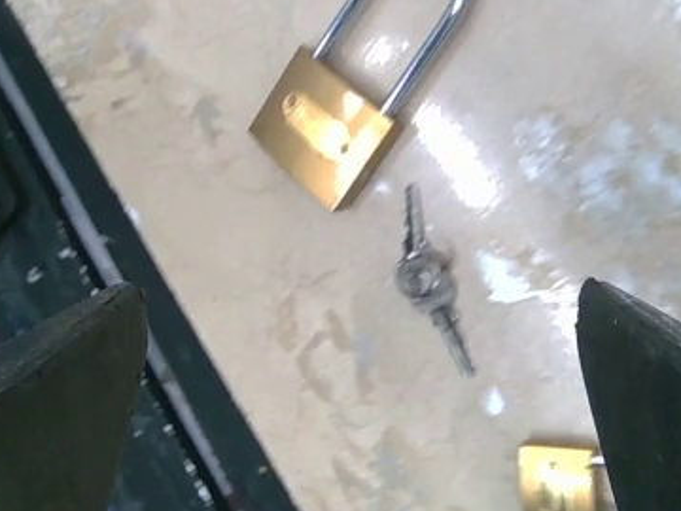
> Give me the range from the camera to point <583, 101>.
approximately 10.3 in
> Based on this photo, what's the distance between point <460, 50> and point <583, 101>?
approximately 2.1 in
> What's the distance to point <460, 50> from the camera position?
approximately 11.2 in
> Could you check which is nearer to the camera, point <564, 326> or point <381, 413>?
point <564, 326>
